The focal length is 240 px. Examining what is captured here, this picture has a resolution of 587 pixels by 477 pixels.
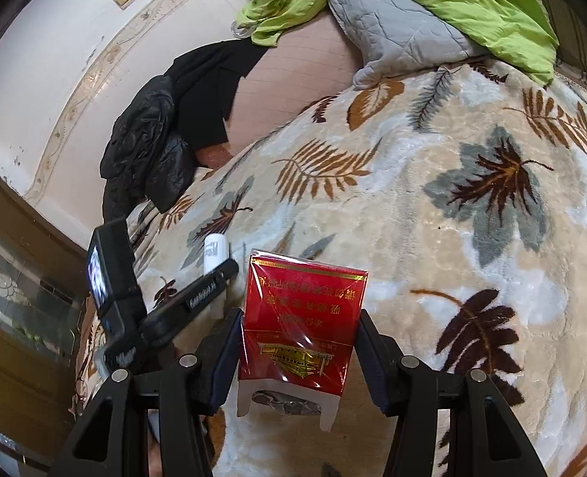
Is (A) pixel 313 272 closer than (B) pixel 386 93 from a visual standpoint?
Yes

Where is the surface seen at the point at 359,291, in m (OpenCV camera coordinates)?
(0.031, 0.025, 0.109)

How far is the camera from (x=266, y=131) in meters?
0.53

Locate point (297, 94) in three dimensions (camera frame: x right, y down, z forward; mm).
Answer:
(8, -328, 487)

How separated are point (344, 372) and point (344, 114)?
387mm

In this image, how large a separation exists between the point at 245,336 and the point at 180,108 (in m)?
0.61

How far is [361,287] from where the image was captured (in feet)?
0.36

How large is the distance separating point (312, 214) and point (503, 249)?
189 millimetres

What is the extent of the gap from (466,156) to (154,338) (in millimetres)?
313

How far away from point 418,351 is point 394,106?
13.00 inches

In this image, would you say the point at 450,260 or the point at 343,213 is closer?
the point at 450,260

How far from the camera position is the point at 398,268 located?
0.17 meters

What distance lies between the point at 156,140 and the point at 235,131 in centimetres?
19.5

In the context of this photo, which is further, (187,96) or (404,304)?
(187,96)

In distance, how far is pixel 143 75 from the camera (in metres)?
0.58

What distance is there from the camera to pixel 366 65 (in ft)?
1.20

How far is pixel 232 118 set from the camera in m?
0.51

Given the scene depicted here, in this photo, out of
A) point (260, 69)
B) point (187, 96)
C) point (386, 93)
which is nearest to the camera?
point (386, 93)

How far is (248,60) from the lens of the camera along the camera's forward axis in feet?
1.51

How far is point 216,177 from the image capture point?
20.11 inches

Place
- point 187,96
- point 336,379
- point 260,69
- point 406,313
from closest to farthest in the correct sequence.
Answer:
point 336,379
point 406,313
point 260,69
point 187,96

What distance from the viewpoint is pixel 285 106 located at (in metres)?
0.50

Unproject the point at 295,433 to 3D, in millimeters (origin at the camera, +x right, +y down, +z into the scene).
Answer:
(1, 139, 133)
